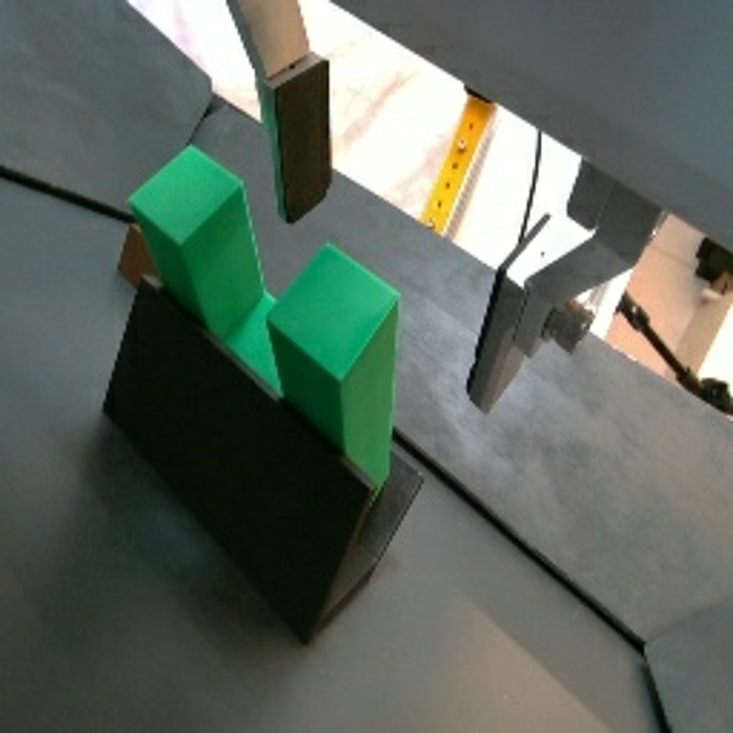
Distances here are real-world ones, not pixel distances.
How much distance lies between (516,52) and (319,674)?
141 millimetres

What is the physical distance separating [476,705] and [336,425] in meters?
0.106

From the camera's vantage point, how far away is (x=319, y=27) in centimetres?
64.8

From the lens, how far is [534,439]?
384 mm

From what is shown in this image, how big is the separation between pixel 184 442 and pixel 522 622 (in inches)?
7.78

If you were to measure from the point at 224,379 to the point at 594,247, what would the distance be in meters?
0.126

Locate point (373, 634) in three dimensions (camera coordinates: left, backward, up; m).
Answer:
(-0.006, -0.176, -0.078)

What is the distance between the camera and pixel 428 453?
376 millimetres

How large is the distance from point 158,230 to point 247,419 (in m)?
0.059

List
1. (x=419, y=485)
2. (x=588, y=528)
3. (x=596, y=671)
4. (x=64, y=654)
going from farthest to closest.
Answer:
(x=588, y=528), (x=596, y=671), (x=419, y=485), (x=64, y=654)

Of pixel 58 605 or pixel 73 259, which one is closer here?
pixel 58 605

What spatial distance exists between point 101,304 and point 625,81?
296 mm

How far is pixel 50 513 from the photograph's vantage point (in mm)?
138

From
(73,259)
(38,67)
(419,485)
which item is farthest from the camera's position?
(38,67)

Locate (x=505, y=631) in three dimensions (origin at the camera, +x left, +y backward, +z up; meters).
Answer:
(-0.077, -0.234, -0.103)

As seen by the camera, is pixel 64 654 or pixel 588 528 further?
pixel 588 528

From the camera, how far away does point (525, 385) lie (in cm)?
41.1

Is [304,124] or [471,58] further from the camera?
[304,124]

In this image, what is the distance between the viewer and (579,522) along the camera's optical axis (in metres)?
0.350

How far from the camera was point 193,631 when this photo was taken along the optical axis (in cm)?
13.3

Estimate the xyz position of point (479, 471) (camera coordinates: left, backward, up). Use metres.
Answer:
(-0.100, -0.369, -0.063)

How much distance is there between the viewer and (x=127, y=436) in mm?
188

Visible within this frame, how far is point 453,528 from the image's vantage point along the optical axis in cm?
30.6
